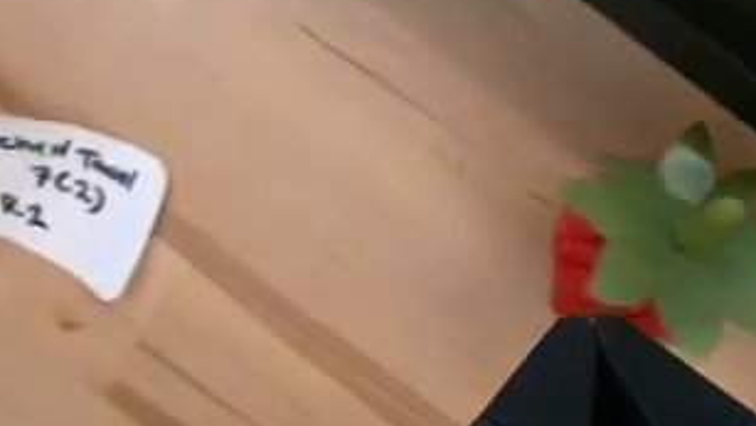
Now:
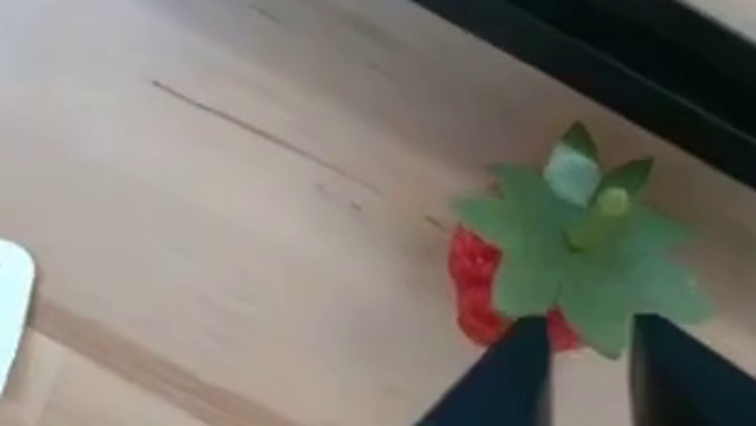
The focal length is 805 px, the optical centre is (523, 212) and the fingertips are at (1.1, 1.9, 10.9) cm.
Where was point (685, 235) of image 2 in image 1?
out of view
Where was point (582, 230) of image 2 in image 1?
[690, 230]
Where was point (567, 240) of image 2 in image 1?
[673, 238]
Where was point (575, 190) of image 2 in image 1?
[687, 190]
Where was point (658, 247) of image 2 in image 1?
out of view
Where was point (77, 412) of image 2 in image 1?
[184, 319]
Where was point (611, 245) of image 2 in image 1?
[717, 249]
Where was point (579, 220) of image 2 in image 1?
[689, 220]
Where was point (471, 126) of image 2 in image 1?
[591, 111]
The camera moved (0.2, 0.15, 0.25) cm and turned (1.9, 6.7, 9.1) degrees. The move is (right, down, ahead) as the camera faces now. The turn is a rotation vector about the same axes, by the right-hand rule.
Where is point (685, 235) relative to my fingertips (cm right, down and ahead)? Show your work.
Match in image 1: out of view, so can't triangulate
Depth: about 13.5 cm
Right of the camera = (x - centre x) * depth / focal length = (685 - 523) * 13.5 / 805 = 2.7 cm
Down from the camera = (y - centre y) * depth / focal length = (235 - 212) * 13.5 / 805 = 0.4 cm
Offset = (right, down, depth) - fingertips = (2.7, 0.4, 13.5) - (1.1, 1.9, 10.9) = (1.6, -1.5, 2.6) cm
Is that point where the fingertips would close? no
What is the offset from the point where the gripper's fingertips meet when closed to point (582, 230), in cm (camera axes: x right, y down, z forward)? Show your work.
Match in image 1: (690, 230)
Lens distortion: small, but the parallax is too slight for a reliable depth
Depth: about 12.6 cm
Right of the camera = (x - centre x) * depth / focal length = (582 - 523) * 12.6 / 805 = 0.9 cm
Down from the camera = (y - centre y) * depth / focal length = (230 - 212) * 12.6 / 805 = 0.3 cm
Offset = (right, down, depth) - fingertips = (0.9, 0.3, 12.6) - (1.1, 1.9, 10.9) = (-0.2, -1.6, 1.7) cm
Is that point where the fingertips would close? no
